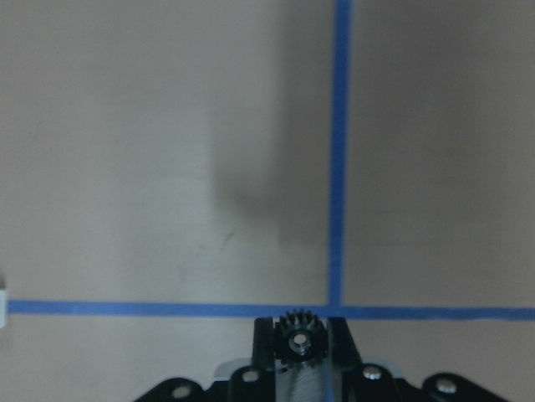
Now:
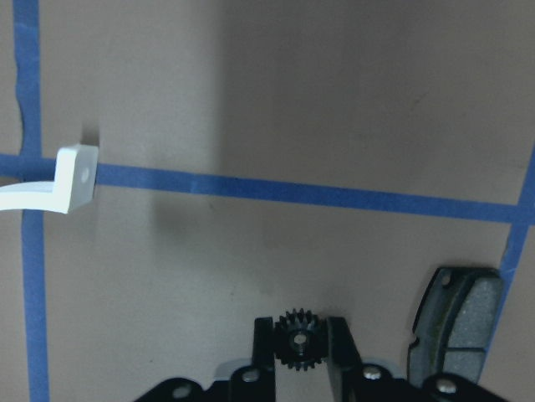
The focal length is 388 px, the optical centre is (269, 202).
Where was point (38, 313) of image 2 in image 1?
out of view
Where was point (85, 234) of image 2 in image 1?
[2, 348]
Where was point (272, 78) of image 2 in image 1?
[117, 234]
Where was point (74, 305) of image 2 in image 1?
out of view
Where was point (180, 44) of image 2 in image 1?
[51, 219]
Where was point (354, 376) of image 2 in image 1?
on the gripper
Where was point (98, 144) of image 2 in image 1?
[4, 288]
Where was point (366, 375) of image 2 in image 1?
on the gripper
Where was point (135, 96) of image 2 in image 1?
[25, 255]
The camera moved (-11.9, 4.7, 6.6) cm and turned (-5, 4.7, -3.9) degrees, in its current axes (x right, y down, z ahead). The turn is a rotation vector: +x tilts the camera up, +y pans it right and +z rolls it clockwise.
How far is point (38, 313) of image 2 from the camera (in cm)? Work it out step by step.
In image 1: out of view, so can't triangulate
Depth by eye ≈ 19.1 cm
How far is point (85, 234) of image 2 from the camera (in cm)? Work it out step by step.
In image 1: (2, 348)
Lens distortion: small
Corrected for the turn = (2, 348) rotated by (5, -4.7, 3.9) degrees = (-48, 298)
Shift in x = -48 − 85 = -133 px
Pixels from centre = -48 − 269 = -317 px
Depth = (focal length × move right − pixels from centre × move ahead) / shift = (388 × (-11.9) − (-317) × 6.6) / (-133) = (-4617.2 − (-2092.2)) / (-133) = -2525 / (-133) = 19.0 cm
